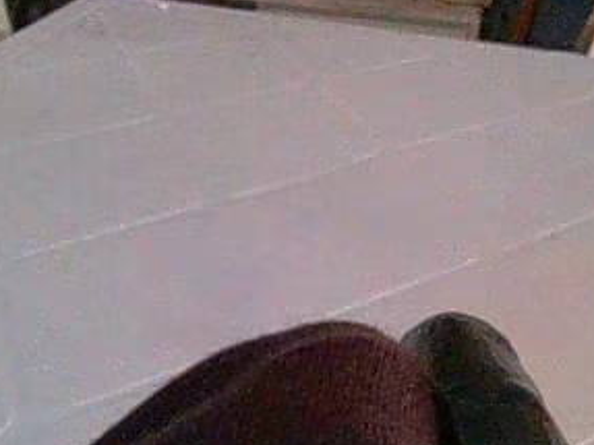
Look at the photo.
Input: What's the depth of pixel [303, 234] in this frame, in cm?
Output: Pixel [303, 234] is at a depth of 38.8 centimetres.
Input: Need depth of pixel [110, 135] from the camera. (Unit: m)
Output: Seen from the camera, pixel [110, 135] lies at a depth of 0.464 metres.
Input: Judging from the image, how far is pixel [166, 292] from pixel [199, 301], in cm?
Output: Straight-line distance, pixel [166, 292] to pixel [199, 301]: 1.5 centimetres.
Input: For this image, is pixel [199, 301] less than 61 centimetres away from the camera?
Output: yep
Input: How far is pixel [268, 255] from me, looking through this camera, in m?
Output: Looking through the camera, pixel [268, 255] is about 0.373 metres away.
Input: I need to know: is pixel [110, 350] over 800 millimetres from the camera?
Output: nope
